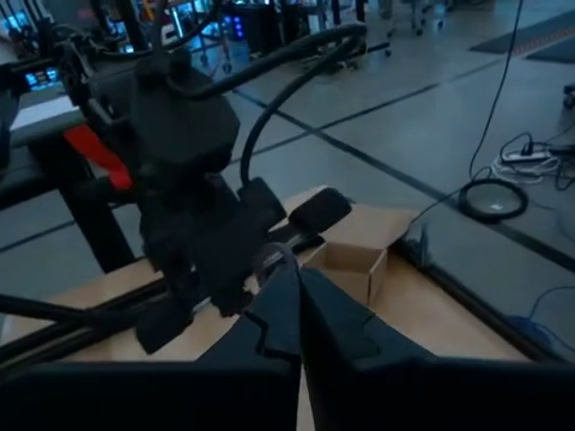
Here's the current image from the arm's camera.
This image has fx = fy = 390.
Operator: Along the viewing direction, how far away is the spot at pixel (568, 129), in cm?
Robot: It's roughly 239.0 cm from the lens.
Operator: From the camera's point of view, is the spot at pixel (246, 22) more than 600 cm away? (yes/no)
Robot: No
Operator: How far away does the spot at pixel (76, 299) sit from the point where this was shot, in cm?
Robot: About 72.8 cm.
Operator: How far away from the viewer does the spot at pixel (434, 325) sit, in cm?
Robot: About 57.7 cm from the camera.
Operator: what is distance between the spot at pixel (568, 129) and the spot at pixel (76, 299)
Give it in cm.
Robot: About 271.2 cm.
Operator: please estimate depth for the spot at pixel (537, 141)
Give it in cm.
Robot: Around 235.8 cm.
